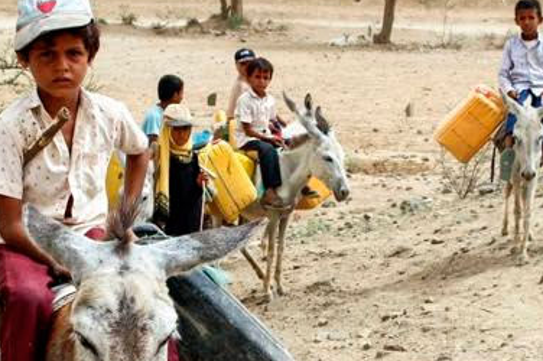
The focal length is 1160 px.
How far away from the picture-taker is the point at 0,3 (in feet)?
124

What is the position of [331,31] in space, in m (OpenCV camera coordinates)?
(1.81, -4.53, 35.34)

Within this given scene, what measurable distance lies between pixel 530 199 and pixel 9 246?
6.16 meters

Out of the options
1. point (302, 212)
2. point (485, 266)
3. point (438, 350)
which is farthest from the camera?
point (302, 212)

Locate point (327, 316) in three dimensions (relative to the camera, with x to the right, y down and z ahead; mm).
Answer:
(431, 1062, 9008)

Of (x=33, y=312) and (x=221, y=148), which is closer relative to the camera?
(x=33, y=312)

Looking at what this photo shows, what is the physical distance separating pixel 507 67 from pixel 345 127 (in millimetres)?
8696

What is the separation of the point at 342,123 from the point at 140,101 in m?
3.64

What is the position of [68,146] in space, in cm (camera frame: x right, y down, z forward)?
(-74, -12, 419)

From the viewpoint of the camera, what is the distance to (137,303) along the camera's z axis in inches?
125

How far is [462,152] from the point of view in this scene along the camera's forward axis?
10273mm

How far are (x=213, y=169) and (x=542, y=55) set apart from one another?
3030 mm

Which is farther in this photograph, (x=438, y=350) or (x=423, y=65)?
(x=423, y=65)

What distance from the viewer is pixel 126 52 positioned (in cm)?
2711

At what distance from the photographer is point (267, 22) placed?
117ft

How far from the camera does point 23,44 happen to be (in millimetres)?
4075

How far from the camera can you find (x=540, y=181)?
40.6ft

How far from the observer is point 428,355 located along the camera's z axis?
25.5 feet

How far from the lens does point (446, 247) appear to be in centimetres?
1044

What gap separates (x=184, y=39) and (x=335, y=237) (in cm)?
1956

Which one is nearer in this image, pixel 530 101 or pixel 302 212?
pixel 530 101

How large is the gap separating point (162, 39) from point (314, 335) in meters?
22.8

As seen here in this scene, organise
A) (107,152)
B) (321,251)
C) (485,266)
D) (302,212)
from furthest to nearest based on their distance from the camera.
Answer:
(302,212)
(321,251)
(485,266)
(107,152)
